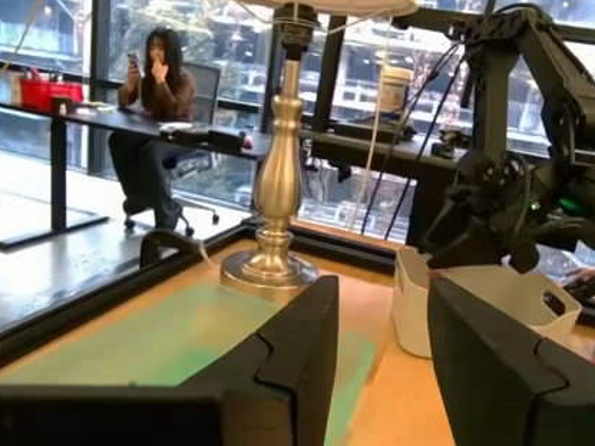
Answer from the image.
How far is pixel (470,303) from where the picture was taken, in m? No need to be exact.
~0.09m
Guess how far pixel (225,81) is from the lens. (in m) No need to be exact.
~3.49m
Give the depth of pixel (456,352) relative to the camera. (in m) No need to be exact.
~0.08m
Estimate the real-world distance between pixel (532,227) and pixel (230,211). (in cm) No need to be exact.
~309cm
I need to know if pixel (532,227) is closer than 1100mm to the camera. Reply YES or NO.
YES
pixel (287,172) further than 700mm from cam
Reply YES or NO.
NO
